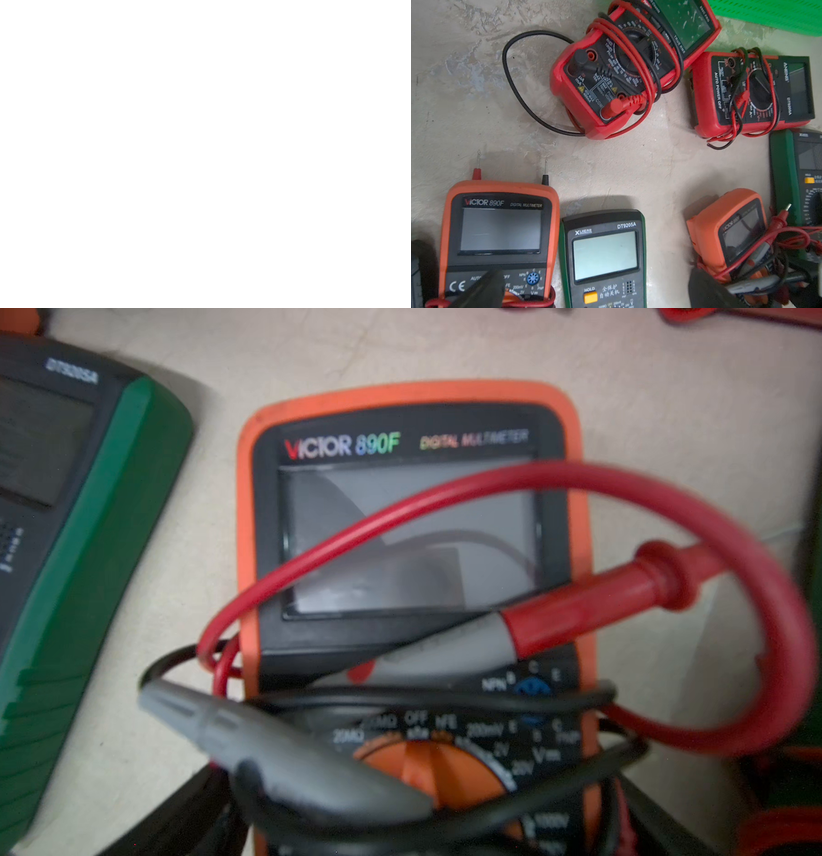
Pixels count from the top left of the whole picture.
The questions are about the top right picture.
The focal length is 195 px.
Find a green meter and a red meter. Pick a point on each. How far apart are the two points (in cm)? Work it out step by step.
Green meter: at (605, 256), depth ≈ 18.0 cm
Red meter: at (750, 93), depth ≈ 22.0 cm
Gap across the image ≈ 22.7 cm
Depth gap = 22.0 − 18.0 = 4.0 cm
Straight-line distance = √(gap across the image² + depth gap²) = √(22.7² + 4.0²) = 23.0 cm
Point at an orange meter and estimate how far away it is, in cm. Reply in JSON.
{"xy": [499, 223], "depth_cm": 14.1}
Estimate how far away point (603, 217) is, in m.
0.183
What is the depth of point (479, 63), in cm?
17.7
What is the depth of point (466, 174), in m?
0.172
